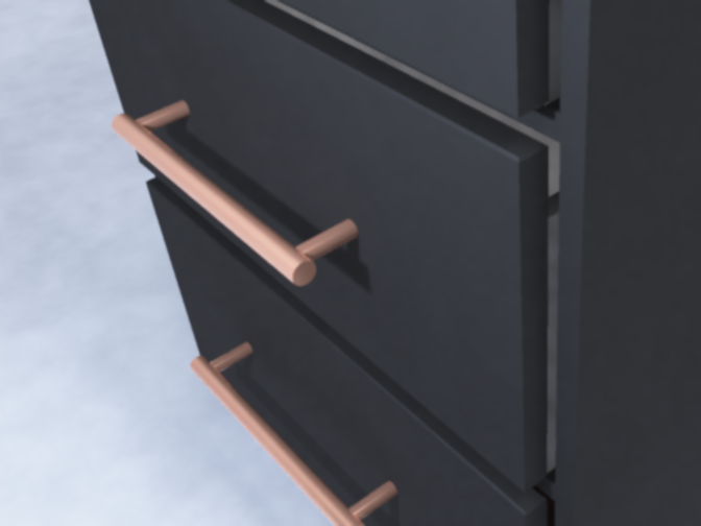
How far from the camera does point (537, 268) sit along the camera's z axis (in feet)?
0.99

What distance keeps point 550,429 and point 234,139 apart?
0.20 m

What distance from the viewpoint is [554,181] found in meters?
0.52

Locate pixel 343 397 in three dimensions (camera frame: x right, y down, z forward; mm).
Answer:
(-3, 68, 485)

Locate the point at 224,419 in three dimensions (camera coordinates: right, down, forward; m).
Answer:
(-0.086, 0.107, 0.659)

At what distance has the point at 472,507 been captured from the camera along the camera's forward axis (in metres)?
0.41

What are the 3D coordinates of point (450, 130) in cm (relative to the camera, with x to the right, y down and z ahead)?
(3.1, -4.1, 29.3)

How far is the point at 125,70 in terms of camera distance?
531 mm

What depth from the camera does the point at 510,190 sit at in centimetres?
28.1

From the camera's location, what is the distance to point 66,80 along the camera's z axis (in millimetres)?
1097

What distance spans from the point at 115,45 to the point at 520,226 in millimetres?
317

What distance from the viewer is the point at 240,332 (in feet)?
1.91

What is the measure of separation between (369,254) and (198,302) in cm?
27.2

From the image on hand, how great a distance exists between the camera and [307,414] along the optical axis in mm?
549

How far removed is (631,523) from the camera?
40.6 cm
